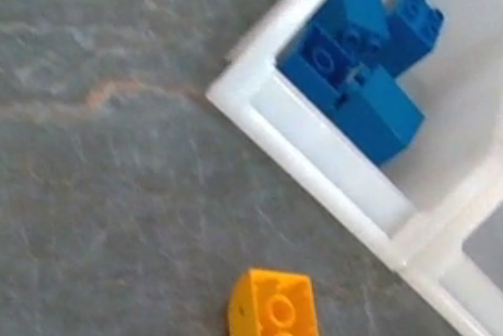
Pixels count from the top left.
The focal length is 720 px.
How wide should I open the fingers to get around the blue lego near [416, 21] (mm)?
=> 42
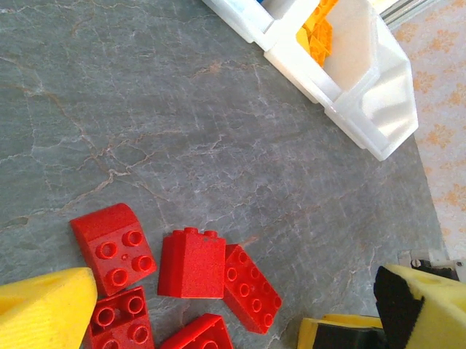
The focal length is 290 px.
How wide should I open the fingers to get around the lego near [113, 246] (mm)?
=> 34
